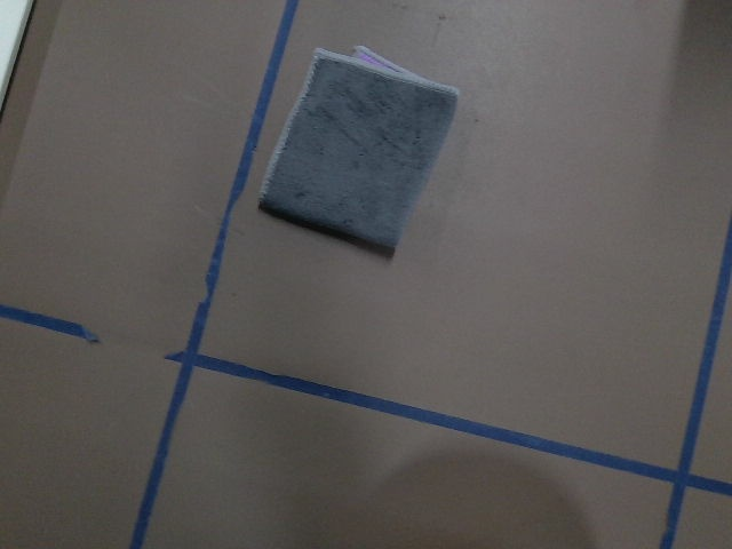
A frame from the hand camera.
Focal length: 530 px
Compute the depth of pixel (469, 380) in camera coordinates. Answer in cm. 42.2 centimetres.
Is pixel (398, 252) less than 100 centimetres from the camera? Yep.
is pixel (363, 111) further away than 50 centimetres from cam Nope.
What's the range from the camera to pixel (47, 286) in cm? 42.5 centimetres.
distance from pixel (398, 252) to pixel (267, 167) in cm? 12.8 centimetres.
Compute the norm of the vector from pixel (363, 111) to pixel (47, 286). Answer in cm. 29.1 centimetres.
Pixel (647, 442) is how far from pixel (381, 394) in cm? 21.5 centimetres.
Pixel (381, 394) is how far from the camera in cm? 42.1 centimetres.
